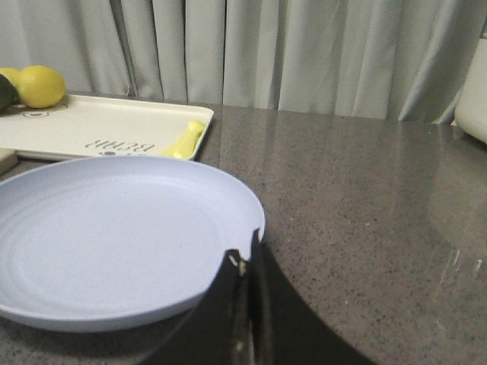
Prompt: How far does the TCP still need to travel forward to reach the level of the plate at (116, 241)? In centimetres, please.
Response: 16.5 centimetres.

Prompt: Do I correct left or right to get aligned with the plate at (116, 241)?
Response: Left.

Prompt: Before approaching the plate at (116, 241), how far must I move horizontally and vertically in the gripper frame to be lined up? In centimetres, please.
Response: 10.5 centimetres to the left, then 8.6 centimetres down.

